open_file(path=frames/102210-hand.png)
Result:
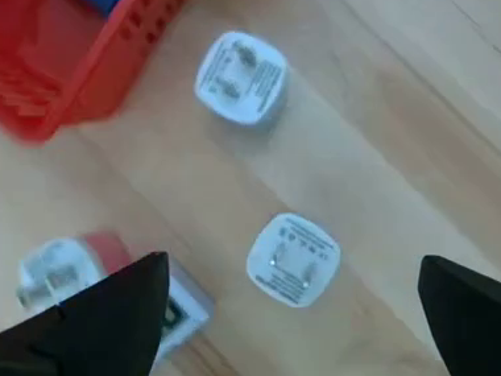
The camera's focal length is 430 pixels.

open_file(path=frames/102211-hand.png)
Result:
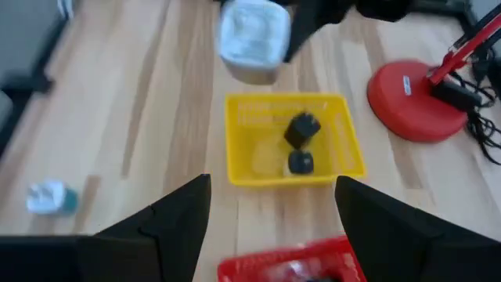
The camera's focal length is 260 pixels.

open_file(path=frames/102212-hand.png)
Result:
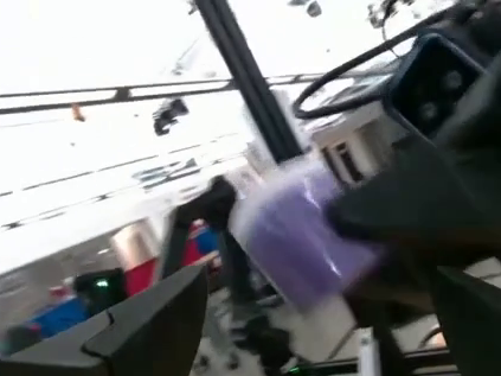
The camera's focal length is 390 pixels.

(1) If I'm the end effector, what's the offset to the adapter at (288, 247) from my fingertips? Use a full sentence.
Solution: Reaching the adapter at (288, 247) means the fingers travel 1.0 centimeters to the left, 0.7 centimeters up and 0.9 centimeters forward.
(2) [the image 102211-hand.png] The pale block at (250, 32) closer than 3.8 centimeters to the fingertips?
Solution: No.
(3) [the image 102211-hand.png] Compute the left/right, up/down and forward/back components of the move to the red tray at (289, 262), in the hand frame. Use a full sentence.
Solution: The fingertips will meet the red tray at (289, 262) after a gripper-frame move of 2.9 centimeters to the right, 14.4 centimeters down and 9.8 centimeters forward.
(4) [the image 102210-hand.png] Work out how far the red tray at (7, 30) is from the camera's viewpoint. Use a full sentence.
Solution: The estimated depth of the red tray at (7, 30) from the camera is 19.5 centimeters.
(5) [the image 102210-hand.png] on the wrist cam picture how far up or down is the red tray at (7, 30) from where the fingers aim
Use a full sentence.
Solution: In the end effector's frame, the red tray at (7, 30)'s up/down displacement from the approach line is 6.0 centimeters up.
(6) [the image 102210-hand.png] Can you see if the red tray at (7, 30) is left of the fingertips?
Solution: Yes.
